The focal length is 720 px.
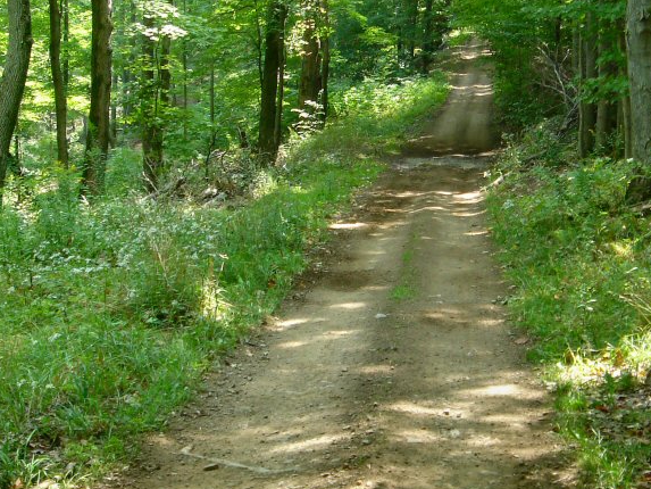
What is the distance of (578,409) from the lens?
6.44 meters

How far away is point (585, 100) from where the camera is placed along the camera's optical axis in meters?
15.2

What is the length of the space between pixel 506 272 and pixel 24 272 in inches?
274

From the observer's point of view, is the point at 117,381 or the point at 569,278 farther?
the point at 569,278

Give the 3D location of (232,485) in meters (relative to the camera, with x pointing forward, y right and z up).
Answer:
(5.73, -0.70, -1.85)

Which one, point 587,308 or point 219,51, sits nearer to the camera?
point 587,308

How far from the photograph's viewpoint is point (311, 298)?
10816 millimetres

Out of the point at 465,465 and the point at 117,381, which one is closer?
the point at 465,465

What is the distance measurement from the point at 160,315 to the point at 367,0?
32225 mm

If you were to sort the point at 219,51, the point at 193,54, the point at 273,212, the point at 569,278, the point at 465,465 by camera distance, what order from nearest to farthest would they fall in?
the point at 465,465
the point at 569,278
the point at 273,212
the point at 219,51
the point at 193,54

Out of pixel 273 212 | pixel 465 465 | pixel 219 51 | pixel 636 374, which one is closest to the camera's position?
pixel 465 465

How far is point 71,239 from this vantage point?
11254 mm

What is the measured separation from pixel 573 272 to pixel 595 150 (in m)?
7.05

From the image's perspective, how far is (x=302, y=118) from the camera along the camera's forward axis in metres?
25.3

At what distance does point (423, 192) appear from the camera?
1941 centimetres

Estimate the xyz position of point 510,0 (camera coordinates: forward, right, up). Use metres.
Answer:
(21.32, 5.62, 7.40)

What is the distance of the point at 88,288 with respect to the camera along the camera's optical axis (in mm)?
9532

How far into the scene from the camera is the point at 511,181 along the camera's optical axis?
18313 mm

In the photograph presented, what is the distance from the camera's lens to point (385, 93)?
31.2 m

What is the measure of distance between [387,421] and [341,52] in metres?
34.7

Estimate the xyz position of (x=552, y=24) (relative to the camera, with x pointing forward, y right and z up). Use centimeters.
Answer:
(2373, 773, 748)

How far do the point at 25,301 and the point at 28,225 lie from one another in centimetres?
274

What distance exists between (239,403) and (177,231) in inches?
174
